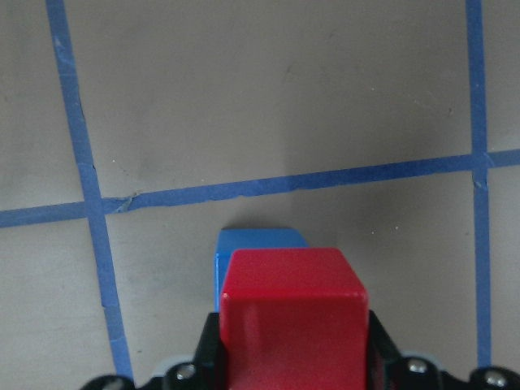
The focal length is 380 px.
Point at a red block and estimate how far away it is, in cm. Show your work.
Location: (295, 304)
Edges: (220, 319), (367, 319)
Apparent size = 367 - 220 = 147 px
True size ≈ 4.8 cm
Depth = focal length × true size / apparent size = 380 × 4.8 / 147 = 12.4 cm
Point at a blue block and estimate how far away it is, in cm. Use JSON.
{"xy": [231, 239], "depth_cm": 20.8}
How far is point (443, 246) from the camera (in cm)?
24.1
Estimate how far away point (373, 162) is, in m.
0.23
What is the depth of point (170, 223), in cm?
22.8
